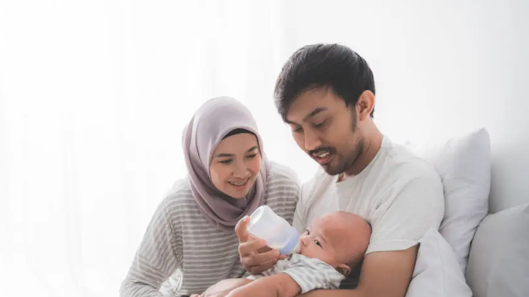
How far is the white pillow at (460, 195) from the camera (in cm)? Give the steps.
Edges: (418, 146), (464, 270)
Actual span ≈ 34.6 cm
Span in pixels = √((464 - 418)² + (270 - 146)²) = 132 px
Focal length ≈ 570 px
Distance from the camera = focal length × actual span / span in pixels = 570 × 34.6 / 132 = 149.4 cm
